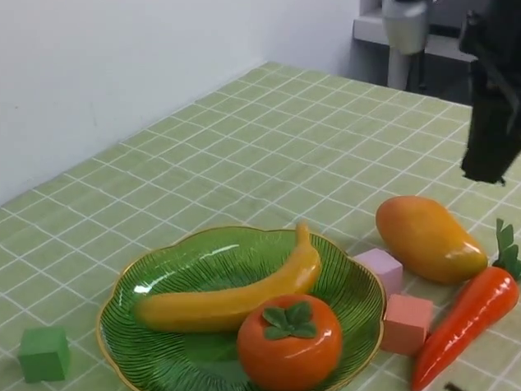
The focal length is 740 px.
Question: With x increasing to the right across the image, is the x-coordinate of the carrot at 490,295 less than that of the persimmon at 288,337?
Answer: no

Question: The arm nudges the persimmon at 288,337 directly toward the carrot at 490,295. In which image direction does the persimmon at 288,337 move, left or right?
Answer: right

